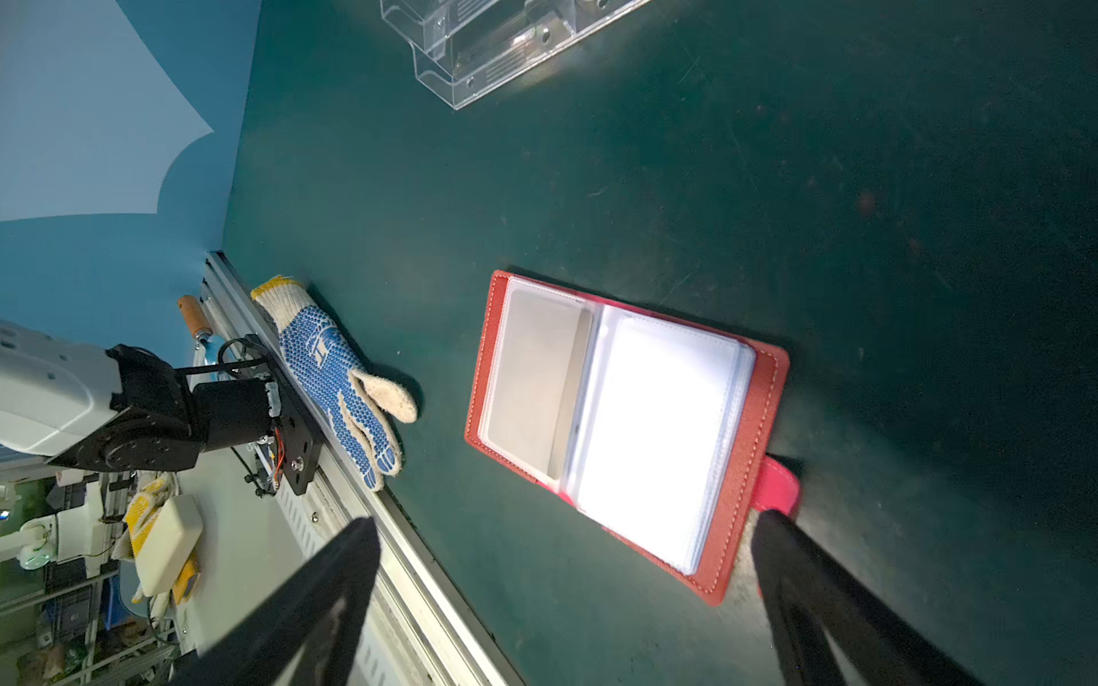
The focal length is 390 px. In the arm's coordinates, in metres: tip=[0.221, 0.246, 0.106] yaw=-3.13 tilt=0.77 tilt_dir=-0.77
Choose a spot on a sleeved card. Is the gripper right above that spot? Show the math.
Sleeved card: pixel (534, 379)
Where the gripper would land: (675, 464)
Error right in the image ≈ -0.077 m
Error up in the image ≈ 0.031 m
Image right, in the arm's axes = (cos(yaw), sin(yaw)) = (cos(-3.13), sin(-3.13)) = (-1.000, -0.012)
Image up, in the arm's axes = (-sin(yaw), cos(yaw)) = (0.012, -1.000)
Move = error right × image right + error up × image up = -0.077 × (-1.000, -0.012) + 0.031 × (0.012, -1.000) = (0.077, -0.030) m
Target = tip + move = (0.221, 0.246) + (0.077, -0.030) = (0.298, 0.216) m
Distance to move = √(0.077² + (-0.030)²) = 0.083 m
Lined up (within 0.02 m)? 0.083 ≥ 0.02, so no
